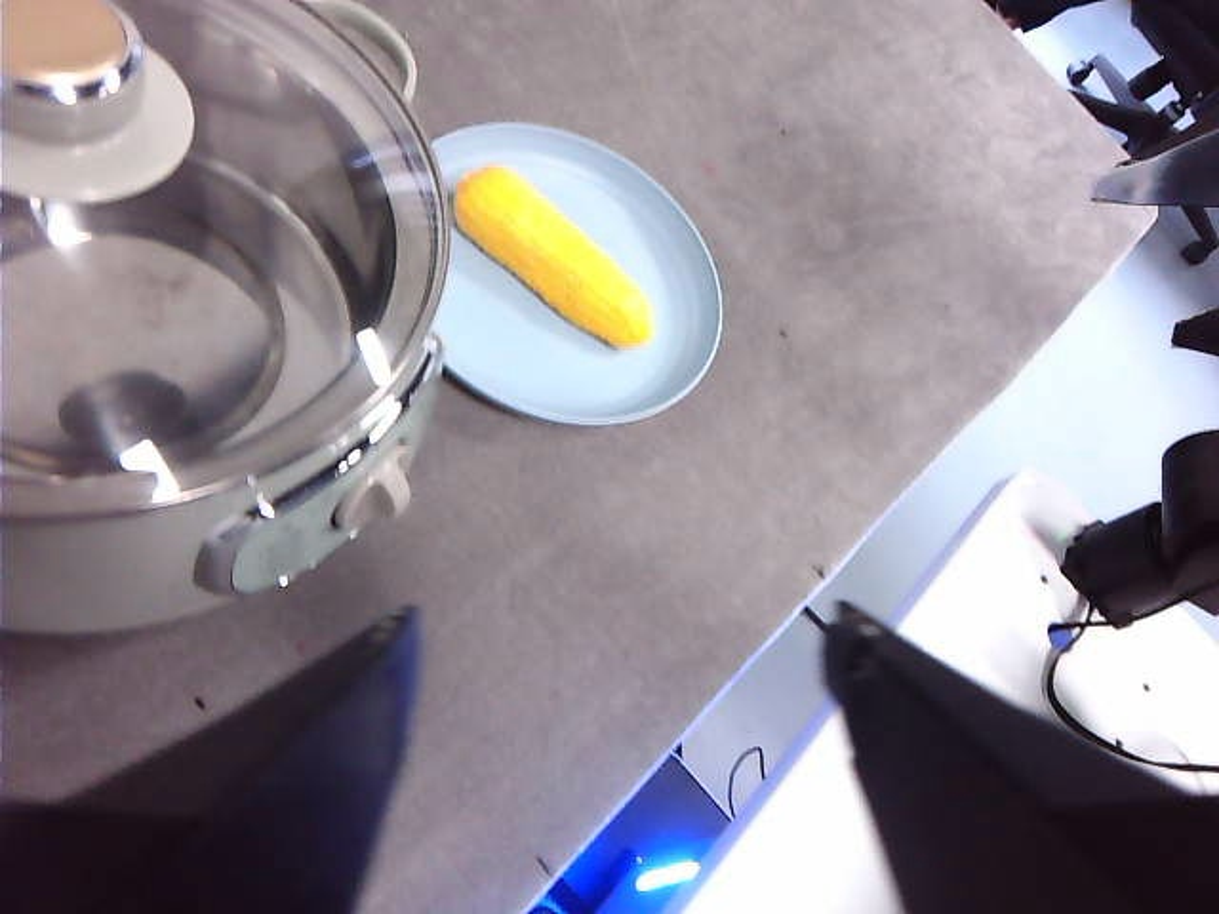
Q1. Quick check: the corn near column 505, row 214 wider than 0.8 in? (yes/no)
A1. Yes.

Q2. In terms of distance to the camera, which is greater: the lid near column 218, row 299 or the corn near column 505, row 214? Answer in a sentence.
A2. In terms of distance to the camera, between the lid near column 218, row 299 and the corn near column 505, row 214 the larger belongs to the corn.

Q3. What's the biggest dimension of the corn near column 505, row 214? A rough figure will do. Answer in a sentence.
A3. Measured end to end, the corn near column 505, row 214 is approximately 5 in.

